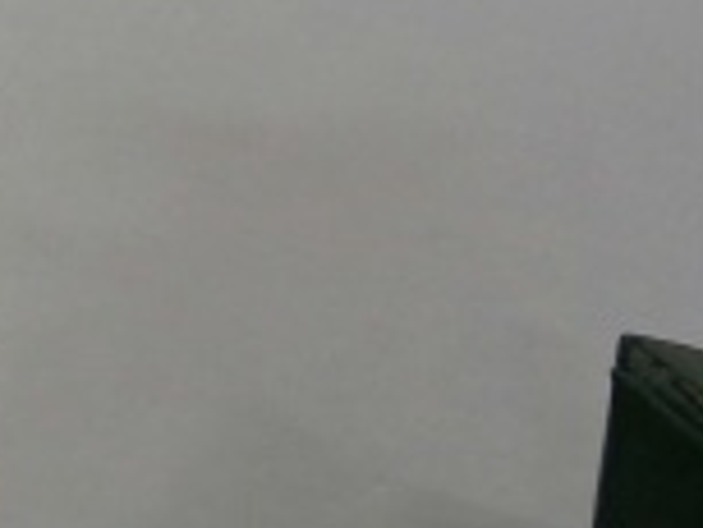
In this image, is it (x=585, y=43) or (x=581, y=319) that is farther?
(x=585, y=43)

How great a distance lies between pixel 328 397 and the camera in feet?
0.45

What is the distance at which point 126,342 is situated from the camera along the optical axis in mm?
140

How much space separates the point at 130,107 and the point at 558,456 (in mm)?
87

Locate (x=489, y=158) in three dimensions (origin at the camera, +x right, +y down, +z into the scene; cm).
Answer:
(2.0, -1.6, 16.0)

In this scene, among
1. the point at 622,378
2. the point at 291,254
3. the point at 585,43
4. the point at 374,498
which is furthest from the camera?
the point at 585,43

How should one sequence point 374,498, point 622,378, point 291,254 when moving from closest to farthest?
1. point 622,378
2. point 374,498
3. point 291,254

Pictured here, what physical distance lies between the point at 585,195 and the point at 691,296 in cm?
2.1

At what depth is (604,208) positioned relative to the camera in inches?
6.11

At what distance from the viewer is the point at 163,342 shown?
5.52 inches

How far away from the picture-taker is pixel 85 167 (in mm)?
157

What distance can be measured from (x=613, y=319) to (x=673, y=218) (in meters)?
0.02

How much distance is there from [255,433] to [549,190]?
59 millimetres

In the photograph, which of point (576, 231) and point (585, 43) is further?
point (585, 43)

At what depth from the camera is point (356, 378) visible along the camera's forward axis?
13.8cm

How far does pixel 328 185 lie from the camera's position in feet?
0.51

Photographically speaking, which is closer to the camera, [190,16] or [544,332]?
[544,332]

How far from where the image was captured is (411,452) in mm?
133

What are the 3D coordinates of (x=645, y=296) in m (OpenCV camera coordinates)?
(0.040, 0.005, 0.147)

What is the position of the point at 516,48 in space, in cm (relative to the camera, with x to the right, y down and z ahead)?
(2.6, -3.5, 17.3)

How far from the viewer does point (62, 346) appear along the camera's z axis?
0.457 ft

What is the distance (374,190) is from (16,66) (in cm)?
6.6

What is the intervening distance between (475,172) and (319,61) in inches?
1.31
